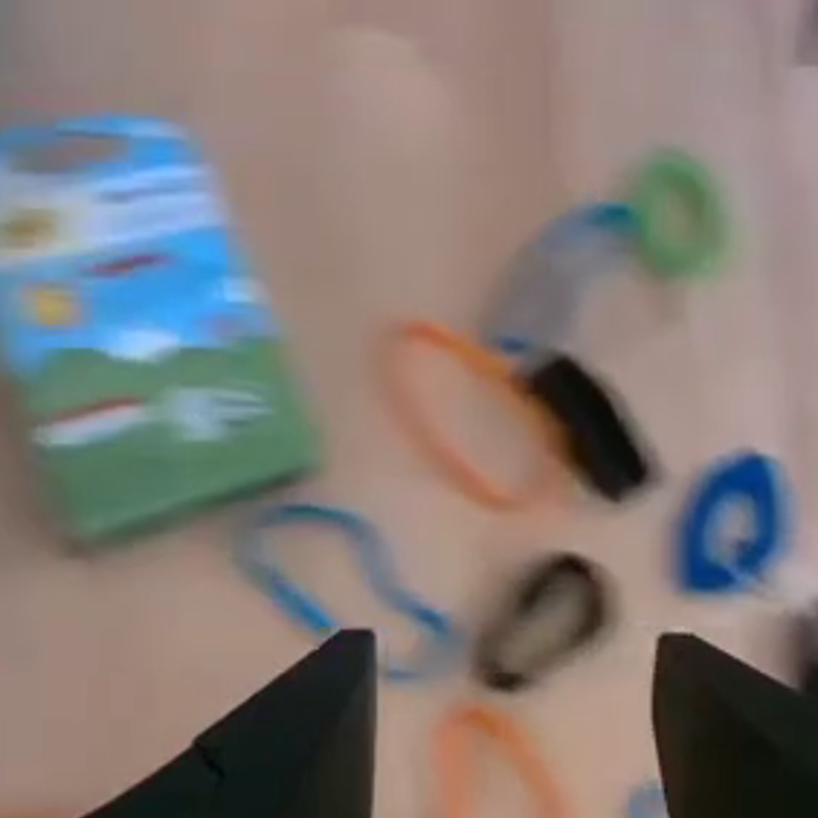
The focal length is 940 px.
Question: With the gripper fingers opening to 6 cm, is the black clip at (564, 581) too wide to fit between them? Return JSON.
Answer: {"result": false}

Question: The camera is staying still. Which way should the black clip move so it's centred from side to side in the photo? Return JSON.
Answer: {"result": "left"}

